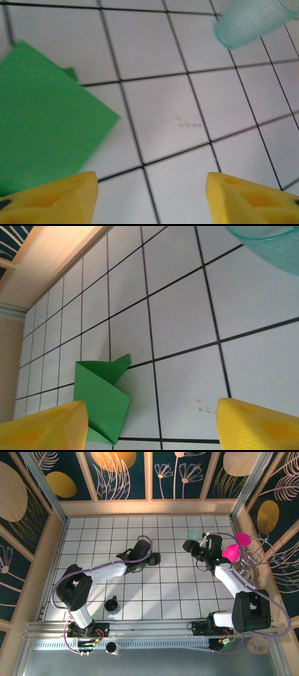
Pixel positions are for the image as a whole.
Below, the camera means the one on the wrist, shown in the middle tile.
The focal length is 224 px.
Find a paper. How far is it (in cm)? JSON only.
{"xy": [102, 397], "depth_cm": 31.6}
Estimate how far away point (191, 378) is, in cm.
26.2
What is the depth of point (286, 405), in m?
0.189
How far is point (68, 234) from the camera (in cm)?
51.8
